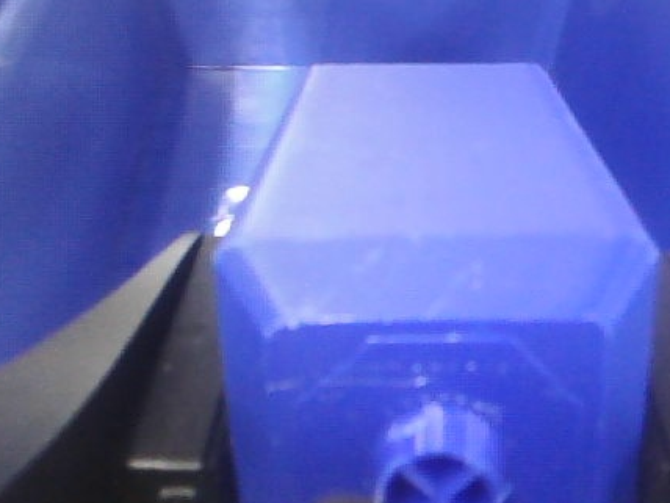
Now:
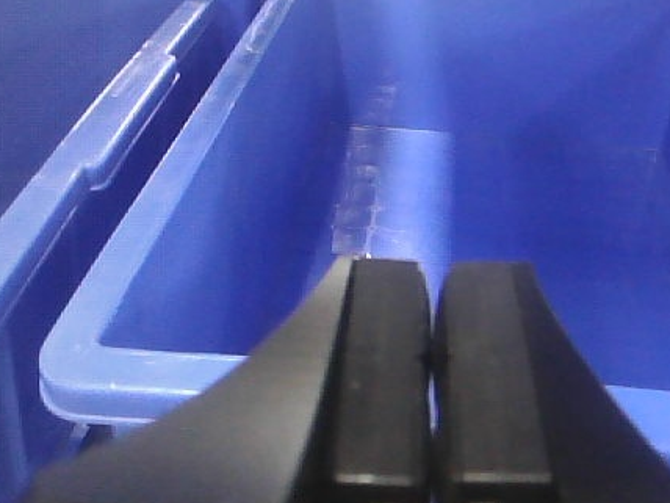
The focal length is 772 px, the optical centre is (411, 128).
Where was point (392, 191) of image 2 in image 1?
[246, 158]
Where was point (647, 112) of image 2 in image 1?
[536, 28]
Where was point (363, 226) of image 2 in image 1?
[212, 212]
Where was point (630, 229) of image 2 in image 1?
hidden
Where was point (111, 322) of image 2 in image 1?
out of view
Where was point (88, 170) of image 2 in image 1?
out of view
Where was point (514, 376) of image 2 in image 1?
on the gripper
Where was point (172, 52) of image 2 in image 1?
out of view
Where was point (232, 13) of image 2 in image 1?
out of view
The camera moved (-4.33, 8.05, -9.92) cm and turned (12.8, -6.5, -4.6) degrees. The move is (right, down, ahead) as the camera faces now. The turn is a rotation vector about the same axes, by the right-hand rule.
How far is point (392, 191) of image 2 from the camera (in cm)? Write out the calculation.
Match in image 1: (246, 158)
Lens distortion: small
Corrected for the turn = (246, 158) rotated by (-12.8, 6.5, 4.6) degrees = (323, 323)
Parallax in y = 323 − 191 = 132 px
Pixels from centre = 323 − 128 = 195 px
Depth = (focal length × move down − pixels from centre × move ahead) ÷ parallax = (772 × 8.05 − 195 × (-9.92)) ÷ 132 = (6214.6 − (-1934.4)) ÷ 132 = 8149 ÷ 132 = 61.7 cm
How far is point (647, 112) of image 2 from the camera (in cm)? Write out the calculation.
Match in image 1: (536, 28)
Lens distortion: small
Corrected for the turn = (536, 28) rotated by (-12.8, 6.5, 4.6) degrees = (629, 215)
Parallax in y = 215 − 112 = 103 px
Pixels from centre = 215 − 128 = 87 px
Depth = (focal length × move down − pixels from centre × move ahead) ÷ parallax = (772 × 8.05 − 87 × (-9.92)) ÷ 103 = (6214.6 − (-863.04)) ÷ 103 = 7077.64 ÷ 103 = 68.7 cm
